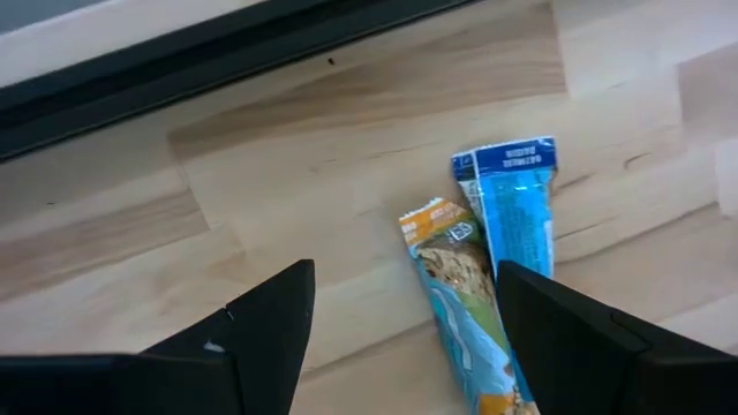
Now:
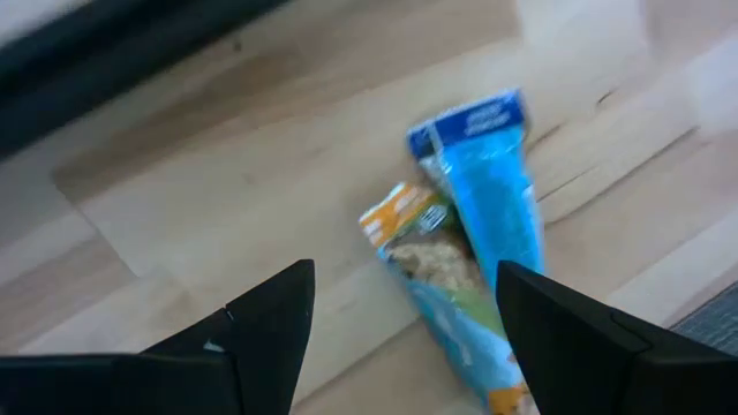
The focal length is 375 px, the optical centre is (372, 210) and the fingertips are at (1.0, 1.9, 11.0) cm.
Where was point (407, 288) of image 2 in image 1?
[427, 286]
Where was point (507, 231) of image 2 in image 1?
[524, 254]
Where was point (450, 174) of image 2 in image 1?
[483, 197]
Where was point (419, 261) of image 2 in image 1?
[442, 264]
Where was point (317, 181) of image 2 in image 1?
[370, 181]
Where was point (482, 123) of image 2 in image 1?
[519, 159]
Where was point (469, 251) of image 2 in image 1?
[487, 266]
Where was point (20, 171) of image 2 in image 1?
[146, 128]
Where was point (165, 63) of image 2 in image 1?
[272, 66]
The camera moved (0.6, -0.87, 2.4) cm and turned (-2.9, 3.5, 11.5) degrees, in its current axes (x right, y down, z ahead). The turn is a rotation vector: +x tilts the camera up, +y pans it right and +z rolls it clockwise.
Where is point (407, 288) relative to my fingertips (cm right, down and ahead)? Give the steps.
In image 1: (427, 286)
Lens distortion: small
Corrected for the turn = (427, 286) rotated by (2.9, -3.5, -11.5) degrees = (415, 256)
Disparity in y = 256 - 288 = -32 px
Pixels from centre = 256 - 210 = 46 px
Depth = (focal length * move down - pixels from centre * move ahead) / disparity = (375 * (-0.87) - 46 * 2.4) / (-32) = (-326.25 - 110.4) / (-32) = -436.65 / (-32) = 13.6 cm
Right of the camera = (x - centre x) * depth / focal length = (407 - 372) * 13.6 / 375 = 1.3 cm
Down from the camera = (y - centre y) * depth / focal length = (288 - 210) * 13.6 / 375 = 2.8 cm
From the fingertips = (right, down, depth) - fingertips = (1.3, 2.8, 13.6) - (1.0, 1.9, 11.0) = (0.3, 0.9, 2.6) cm
If I closed now, would that point be between the fingertips? no
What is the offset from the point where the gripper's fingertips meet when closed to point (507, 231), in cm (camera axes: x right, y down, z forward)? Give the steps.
In image 1: (524, 254)
Lens distortion: small
Corrected for the turn = (524, 254) rotated by (2.9, -3.5, -11.5) degrees = (501, 206)
Disparity in y = 206 - 231 = -25 px
Pixels from centre = 206 - 210 = -4 px
Depth = (focal length * move down - pixels from centre * move ahead) / disparity = (375 * (-0.87) - (-4) * 2.4) / (-25) = (-326.25 - (-9.6)) / (-25) = -316.65 / (-25) = 12.7 cm
Right of the camera = (x - centre x) * depth / focal length = (507 - 372) * 12.7 / 375 = 4.6 cm
Down from the camera = (y - centre y) * depth / focal length = (231 - 210) * 12.7 / 375 = 0.7 cm
From the fingertips = (right, down, depth) - fingertips = (4.6, 0.7, 12.7) - (1.0, 1.9, 11.0) = (3.6, -1.2, 1.7) cm
If I closed now, would that point be between the fingertips? no
